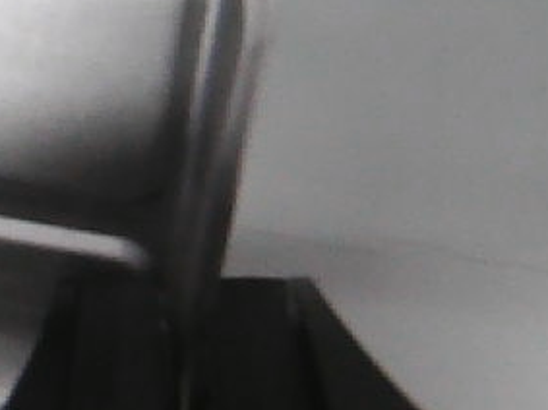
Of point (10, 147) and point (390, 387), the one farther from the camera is point (10, 147).
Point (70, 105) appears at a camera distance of 0.12 m.
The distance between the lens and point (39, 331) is 0.12 m.
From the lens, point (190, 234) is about 0.12 m away.
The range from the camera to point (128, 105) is 0.12 m.
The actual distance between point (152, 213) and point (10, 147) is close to 0.02 m.
